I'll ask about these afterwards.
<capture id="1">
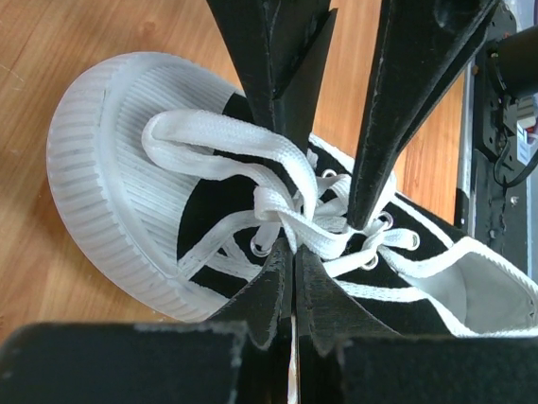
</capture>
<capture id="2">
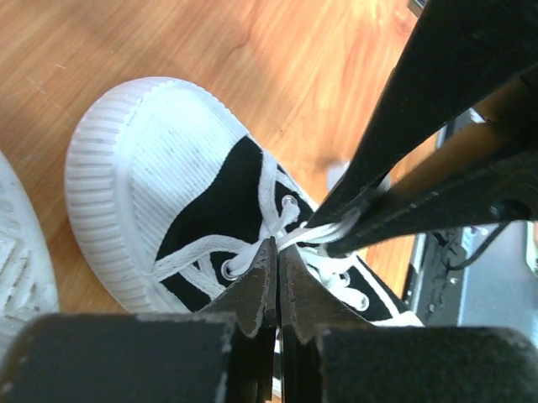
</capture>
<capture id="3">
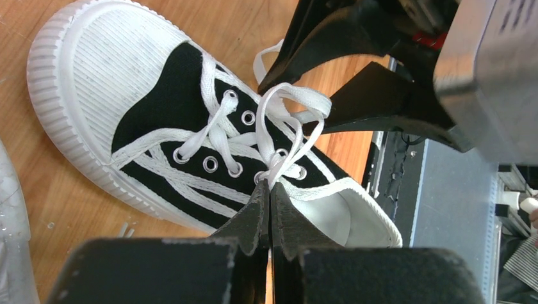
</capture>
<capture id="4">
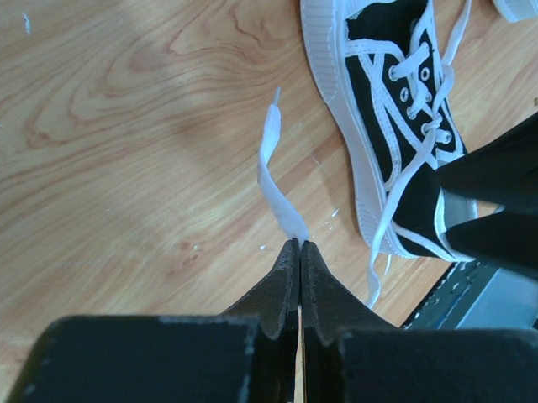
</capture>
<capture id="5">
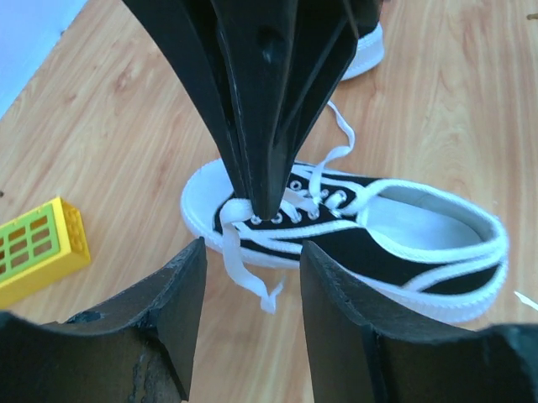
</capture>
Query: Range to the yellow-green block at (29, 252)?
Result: 310 millimeters.
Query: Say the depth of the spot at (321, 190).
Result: 265 millimeters.
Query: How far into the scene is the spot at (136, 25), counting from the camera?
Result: 508 millimeters.
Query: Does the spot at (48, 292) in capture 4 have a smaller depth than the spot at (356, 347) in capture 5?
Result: No.
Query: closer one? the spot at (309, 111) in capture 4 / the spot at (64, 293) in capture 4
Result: The spot at (64, 293) in capture 4.
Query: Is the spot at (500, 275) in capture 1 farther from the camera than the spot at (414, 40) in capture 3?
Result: Yes.
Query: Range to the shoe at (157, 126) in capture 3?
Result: 139 millimeters.
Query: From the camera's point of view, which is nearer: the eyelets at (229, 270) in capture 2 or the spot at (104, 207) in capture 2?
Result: The spot at (104, 207) in capture 2.
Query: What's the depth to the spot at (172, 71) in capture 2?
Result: 192 millimeters.
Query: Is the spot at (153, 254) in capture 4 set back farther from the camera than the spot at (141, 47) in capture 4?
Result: Yes.
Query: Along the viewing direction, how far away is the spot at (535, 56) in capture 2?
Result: 53 millimeters.
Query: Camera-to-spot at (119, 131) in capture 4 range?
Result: 186 millimeters.
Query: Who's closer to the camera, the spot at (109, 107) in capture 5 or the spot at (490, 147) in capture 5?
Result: The spot at (490, 147) in capture 5.
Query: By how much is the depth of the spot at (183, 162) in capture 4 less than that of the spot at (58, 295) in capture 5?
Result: 113 millimeters.
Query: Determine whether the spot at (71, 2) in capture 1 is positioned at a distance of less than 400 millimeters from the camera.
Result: Yes.
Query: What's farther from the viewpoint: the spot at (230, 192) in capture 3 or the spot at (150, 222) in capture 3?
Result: The spot at (150, 222) in capture 3.
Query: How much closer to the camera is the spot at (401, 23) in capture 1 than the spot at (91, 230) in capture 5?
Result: 268 millimeters.
